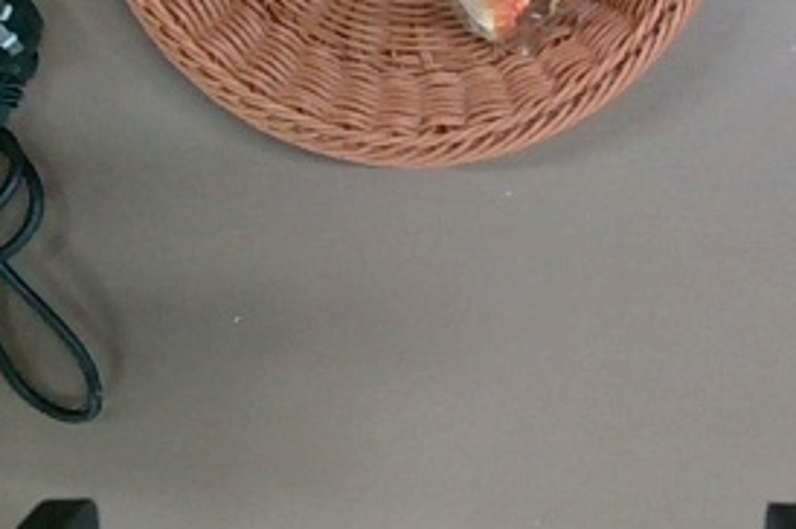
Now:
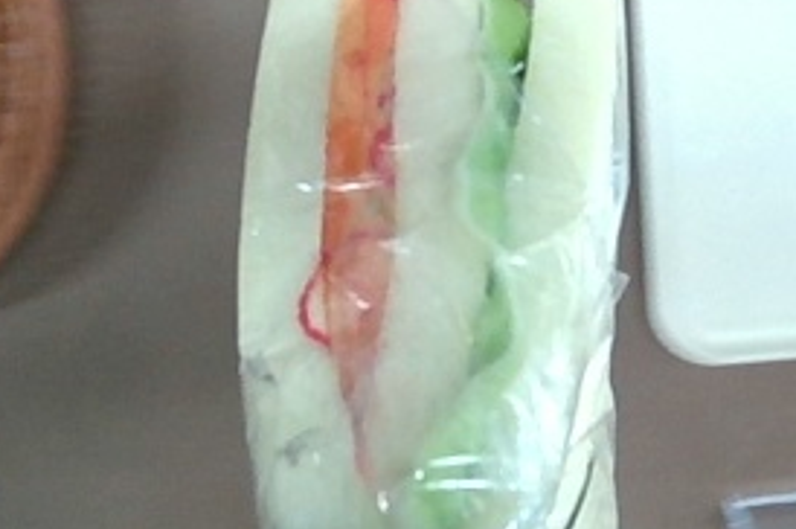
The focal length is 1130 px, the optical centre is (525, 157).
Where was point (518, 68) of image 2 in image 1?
out of view
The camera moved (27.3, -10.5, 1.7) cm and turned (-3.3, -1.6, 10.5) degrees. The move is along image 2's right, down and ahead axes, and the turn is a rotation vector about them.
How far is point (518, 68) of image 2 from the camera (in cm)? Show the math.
Same point in image 1: out of view, so can't triangulate
Depth by eye ≈ 15.0 cm
